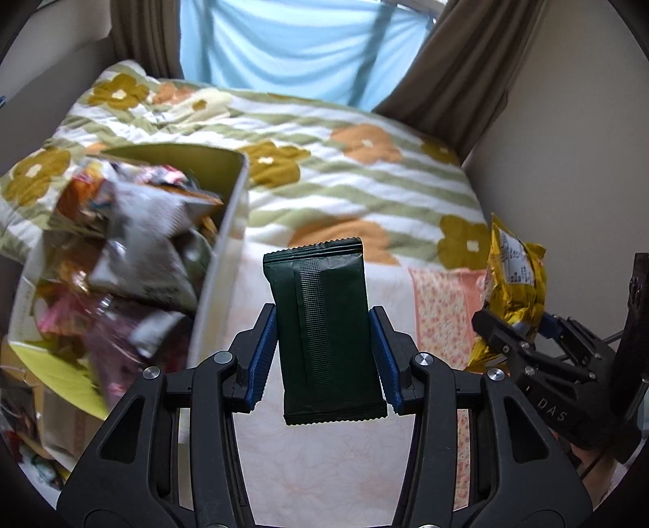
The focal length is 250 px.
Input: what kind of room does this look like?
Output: a bedroom
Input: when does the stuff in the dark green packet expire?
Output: there's no way to tell its expiry date from this photo.
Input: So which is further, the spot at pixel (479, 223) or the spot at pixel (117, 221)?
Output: the spot at pixel (479, 223)
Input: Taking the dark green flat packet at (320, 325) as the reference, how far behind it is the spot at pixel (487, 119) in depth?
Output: ~0.800 metres
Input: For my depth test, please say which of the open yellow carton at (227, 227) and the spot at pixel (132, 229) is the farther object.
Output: the open yellow carton at (227, 227)
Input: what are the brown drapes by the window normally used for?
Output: blocking light and giving privacy
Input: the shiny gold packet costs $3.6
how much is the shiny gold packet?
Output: $3.6
